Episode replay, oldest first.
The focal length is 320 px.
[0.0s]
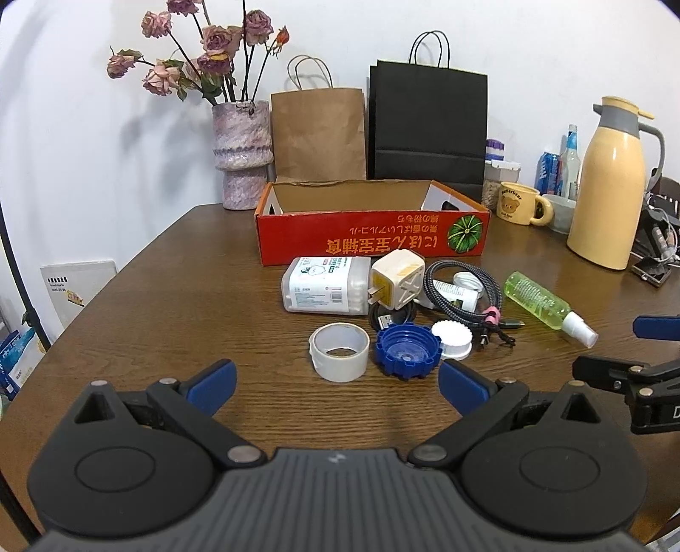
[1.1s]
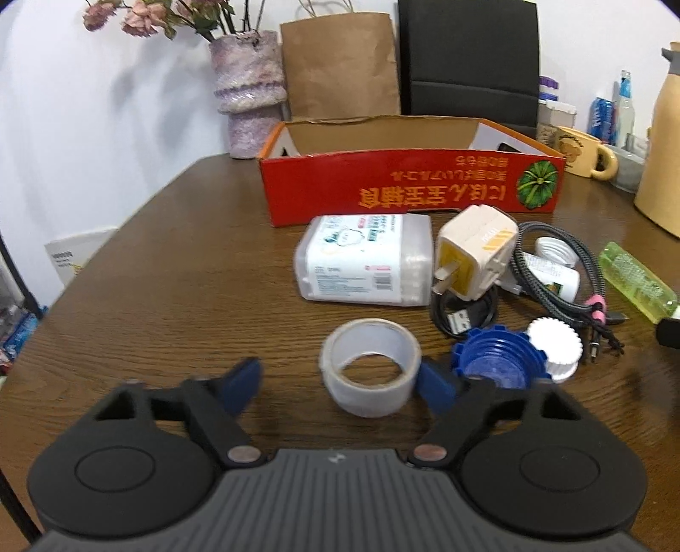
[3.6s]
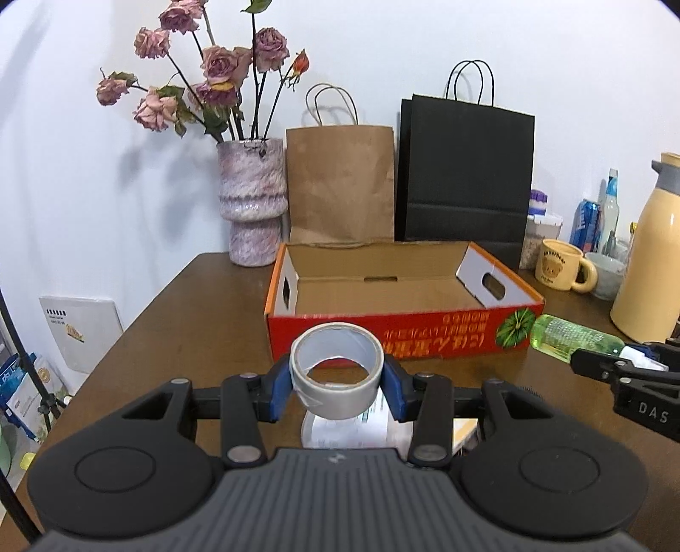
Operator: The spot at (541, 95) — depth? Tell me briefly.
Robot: That's 530 millimeters.
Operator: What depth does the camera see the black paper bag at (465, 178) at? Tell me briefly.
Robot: It's roughly 525 millimeters from the lens.
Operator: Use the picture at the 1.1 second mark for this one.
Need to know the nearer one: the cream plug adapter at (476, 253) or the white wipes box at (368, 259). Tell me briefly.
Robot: The cream plug adapter, by the look of it.
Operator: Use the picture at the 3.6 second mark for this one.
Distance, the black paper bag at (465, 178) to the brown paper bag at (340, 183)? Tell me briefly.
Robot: They're about 233 millimeters apart.
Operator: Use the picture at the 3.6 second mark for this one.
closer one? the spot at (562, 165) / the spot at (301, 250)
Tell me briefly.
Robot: I'd say the spot at (301, 250).
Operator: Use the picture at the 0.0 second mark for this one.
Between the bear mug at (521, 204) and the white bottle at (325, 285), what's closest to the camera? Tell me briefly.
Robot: The white bottle.
